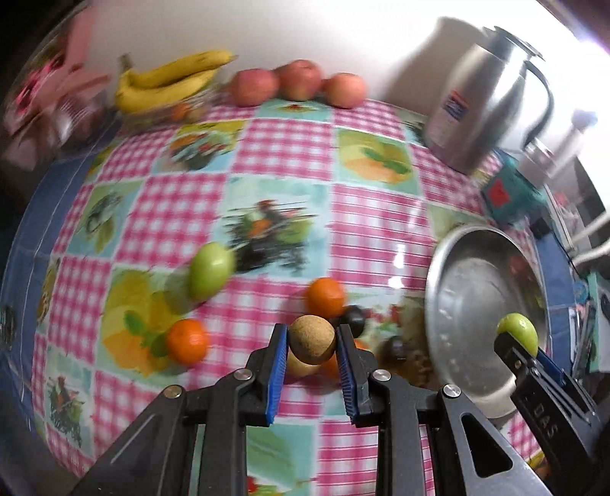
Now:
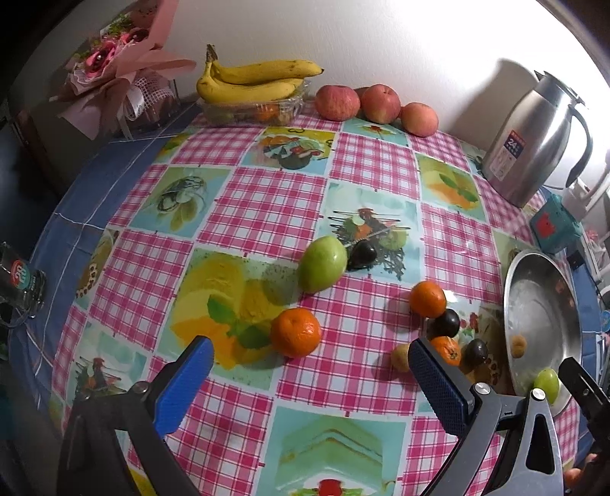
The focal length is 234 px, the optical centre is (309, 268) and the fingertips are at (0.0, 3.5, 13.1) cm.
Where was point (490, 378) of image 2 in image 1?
[418, 376]
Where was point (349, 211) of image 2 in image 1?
[248, 206]
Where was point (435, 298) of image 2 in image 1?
[325, 298]
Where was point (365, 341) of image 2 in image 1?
[258, 345]
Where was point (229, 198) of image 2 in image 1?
[139, 212]
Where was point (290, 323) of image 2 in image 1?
[177, 336]
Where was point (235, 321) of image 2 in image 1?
[146, 332]
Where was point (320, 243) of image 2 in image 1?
[201, 251]
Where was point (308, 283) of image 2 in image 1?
[193, 293]
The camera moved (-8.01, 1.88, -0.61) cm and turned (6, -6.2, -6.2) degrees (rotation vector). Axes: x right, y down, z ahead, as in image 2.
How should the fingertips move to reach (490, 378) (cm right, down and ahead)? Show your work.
In image 1: (418, 376)
Lens distortion: too large to triangulate
Depth ~ 17.5 cm
Right of the camera ~ 19.5 cm
Down from the camera ~ 11.8 cm
From the fingertips = (right, down, depth) - fingertips = (19.5, 11.8, 17.5) - (0.0, 3.5, 13.1) = (19.5, 8.3, 4.4) cm
Is that point where the fingertips would close? no
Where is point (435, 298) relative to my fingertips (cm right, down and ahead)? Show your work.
In image 1: (325, 298)
Lens distortion: too large to triangulate
Depth ~ 18.2 cm
Right of the camera ~ 11.0 cm
Down from the camera ~ 2.6 cm
From the fingertips = (right, down, depth) - fingertips = (11.0, 2.6, 18.2) - (0.0, 3.5, 13.1) = (11.0, -0.9, 5.1) cm
Is that point where the fingertips would close? no
